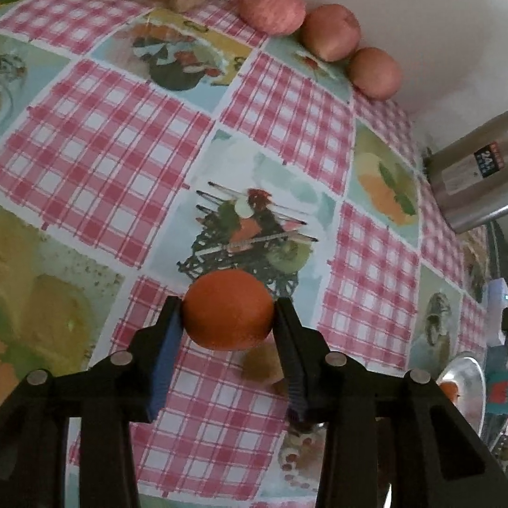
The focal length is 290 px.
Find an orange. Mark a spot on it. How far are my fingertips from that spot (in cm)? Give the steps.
Where the fingertips would meet: pixel (224, 303), depth ≈ 13.1 cm
Orange: pixel (228, 307), depth ≈ 11.0 cm
Forward = object depth - fingertip depth = 11.0 - 13.1 = -2.1 cm
Right of the fingertips ≈ 0.2 cm
Down from the fingertips ≈ -0.4 cm
Total distance = √(forward² + right² + down²) = √((-2.1)² + 0.2² + (-0.4)²) = 2.1 cm
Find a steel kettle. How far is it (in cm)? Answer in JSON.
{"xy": [472, 184], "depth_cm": 26.0}
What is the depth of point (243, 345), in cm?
11.3
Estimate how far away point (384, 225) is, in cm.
24.4
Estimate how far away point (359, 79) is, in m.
0.296
